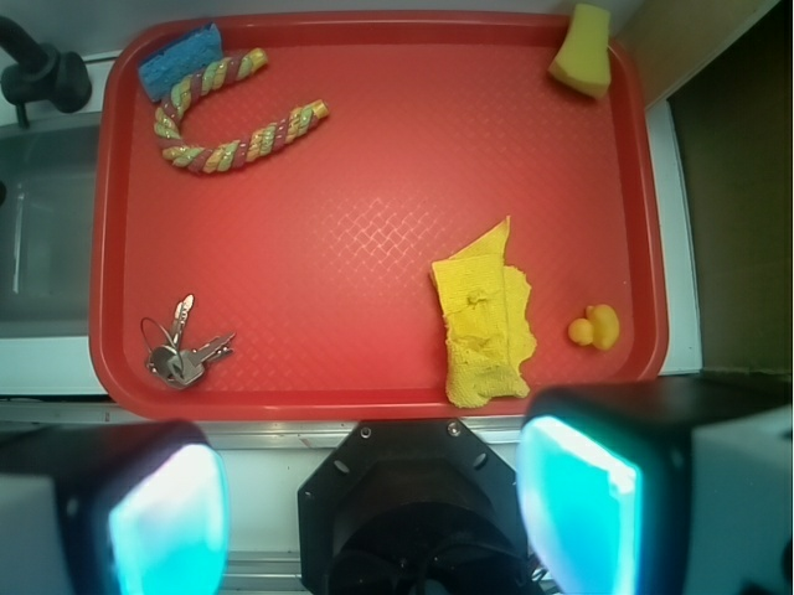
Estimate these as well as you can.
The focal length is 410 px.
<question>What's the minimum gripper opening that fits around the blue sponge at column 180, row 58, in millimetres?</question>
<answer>I'd say 27 millimeters.</answer>
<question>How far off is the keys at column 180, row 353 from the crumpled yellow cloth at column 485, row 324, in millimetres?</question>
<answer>approx 214 millimeters</answer>
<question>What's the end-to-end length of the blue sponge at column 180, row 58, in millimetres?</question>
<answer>I'd say 71 millimeters.</answer>
